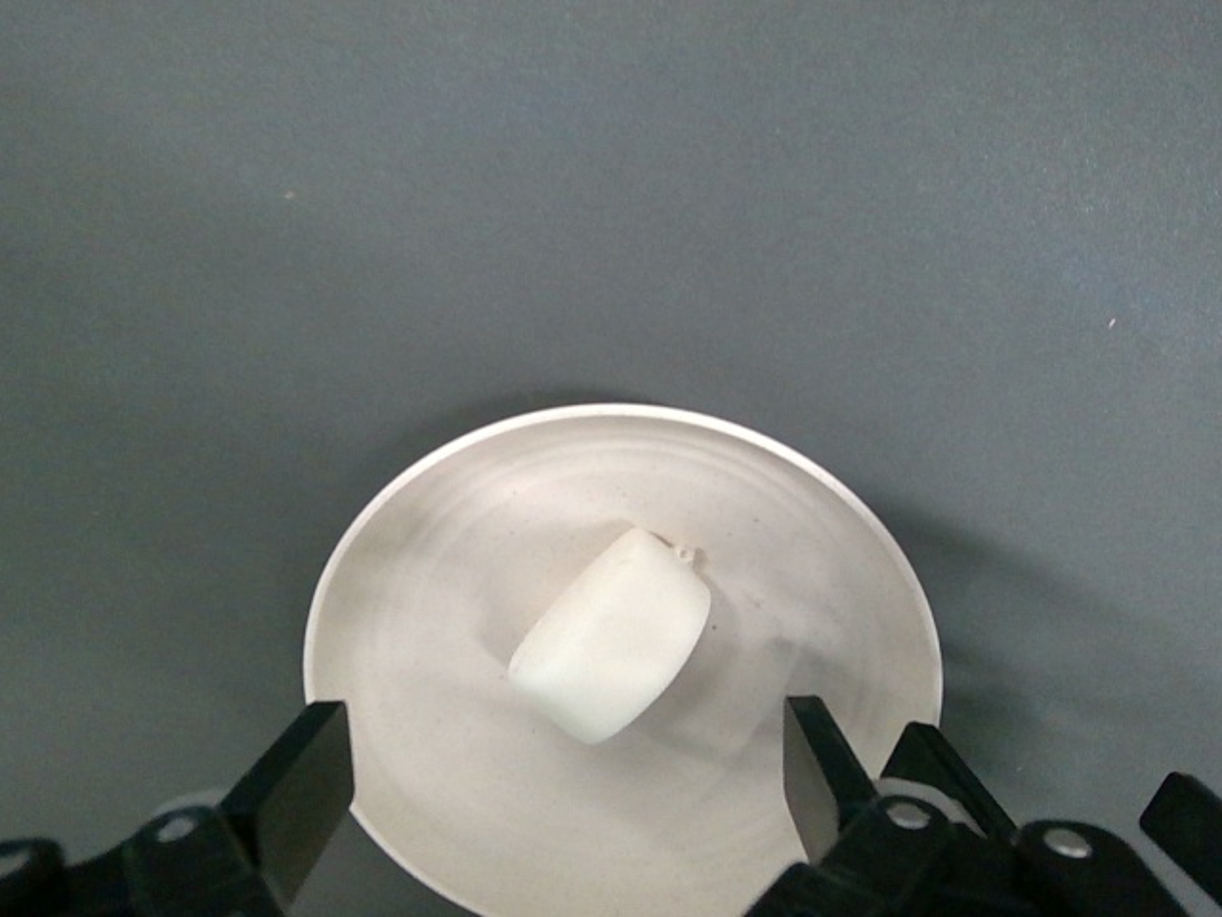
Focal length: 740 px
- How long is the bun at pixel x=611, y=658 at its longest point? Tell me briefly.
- Lengthwise, the bun at pixel x=611, y=658 comes in at around 2.6 inches.
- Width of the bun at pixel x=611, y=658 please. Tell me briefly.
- The bun at pixel x=611, y=658 measures 1.7 inches across.
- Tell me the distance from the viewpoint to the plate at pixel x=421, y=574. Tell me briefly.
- The plate at pixel x=421, y=574 sits 9.1 inches from the camera.
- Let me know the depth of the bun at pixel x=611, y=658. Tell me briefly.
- Relative to the camera, the bun at pixel x=611, y=658 sits at a depth of 8.7 inches.
